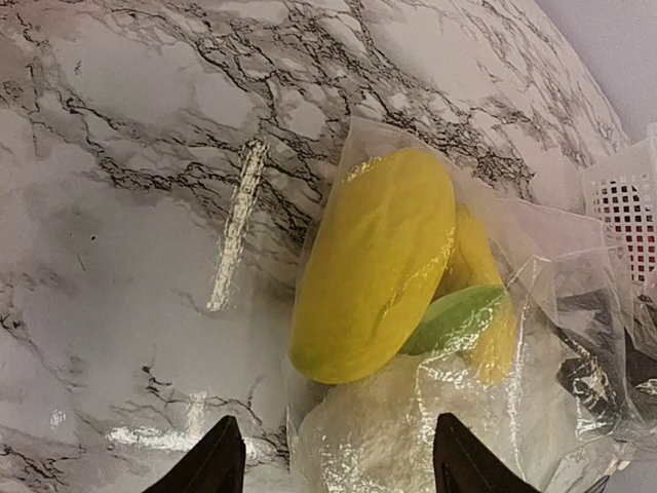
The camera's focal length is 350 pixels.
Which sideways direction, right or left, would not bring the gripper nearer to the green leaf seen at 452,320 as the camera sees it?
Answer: left
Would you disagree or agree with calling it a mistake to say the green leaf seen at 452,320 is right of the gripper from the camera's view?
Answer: disagree
